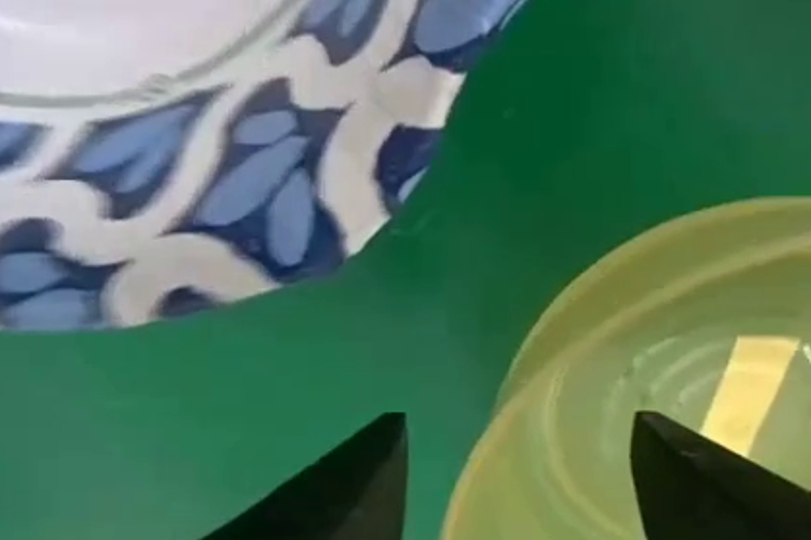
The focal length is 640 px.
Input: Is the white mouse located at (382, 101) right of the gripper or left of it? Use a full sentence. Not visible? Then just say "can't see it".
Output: can't see it
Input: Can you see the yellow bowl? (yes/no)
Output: Yes
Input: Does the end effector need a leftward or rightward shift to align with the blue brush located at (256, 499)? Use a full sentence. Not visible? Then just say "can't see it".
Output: can't see it
